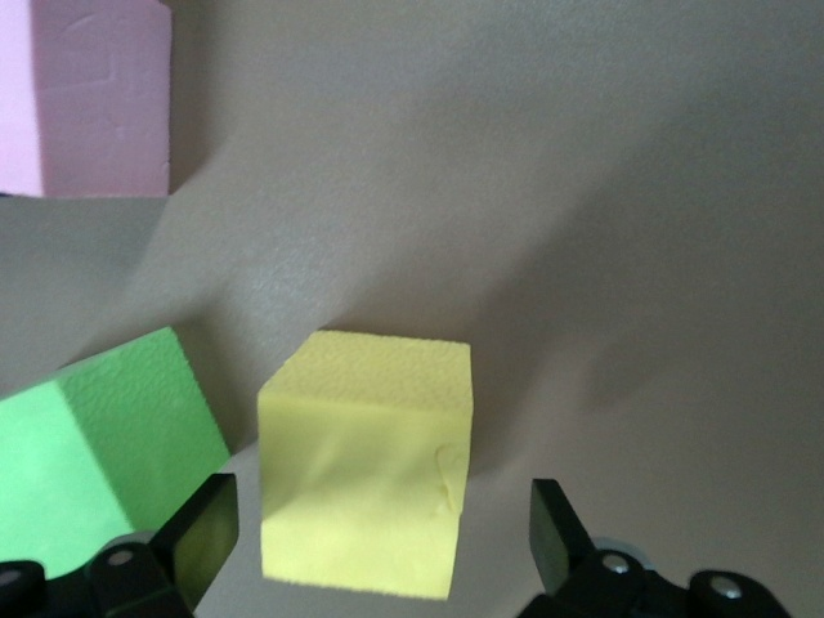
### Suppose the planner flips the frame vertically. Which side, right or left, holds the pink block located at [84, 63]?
Left.

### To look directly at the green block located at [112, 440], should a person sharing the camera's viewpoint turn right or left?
Left.

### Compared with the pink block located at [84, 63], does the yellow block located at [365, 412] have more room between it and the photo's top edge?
Yes.

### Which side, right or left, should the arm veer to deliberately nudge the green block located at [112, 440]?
Left.

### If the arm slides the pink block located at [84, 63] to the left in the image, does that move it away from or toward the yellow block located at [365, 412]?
Away from.

